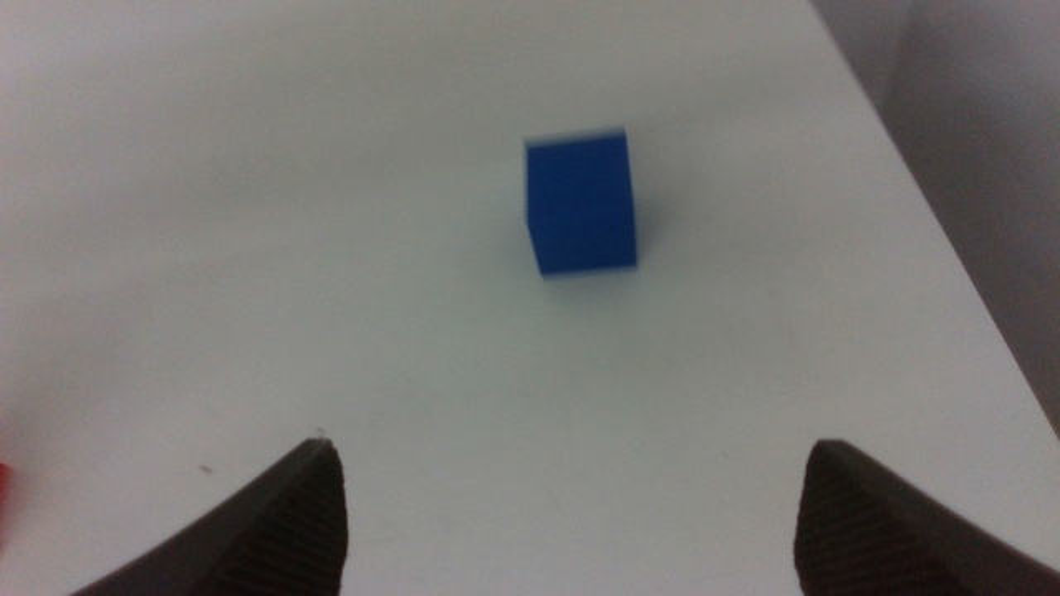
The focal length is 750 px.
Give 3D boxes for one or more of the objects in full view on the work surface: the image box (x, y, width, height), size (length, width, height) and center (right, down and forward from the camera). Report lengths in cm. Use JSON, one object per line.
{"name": "blue cube", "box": [527, 131, 111, 145], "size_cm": [4.8, 4.7, 5.0], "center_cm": [2.6, -4.2, 36.9]}

